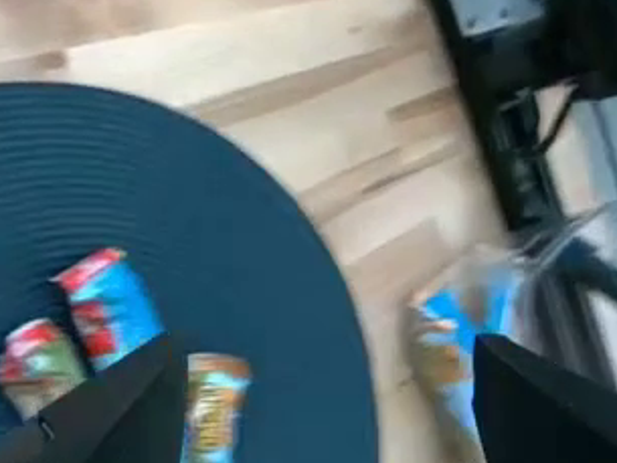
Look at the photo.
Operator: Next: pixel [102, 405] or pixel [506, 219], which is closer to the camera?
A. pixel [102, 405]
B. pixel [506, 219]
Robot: A
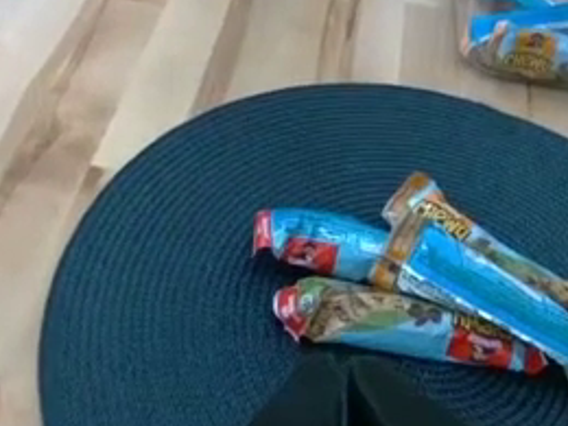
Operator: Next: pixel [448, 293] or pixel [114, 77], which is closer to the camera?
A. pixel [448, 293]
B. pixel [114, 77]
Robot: A
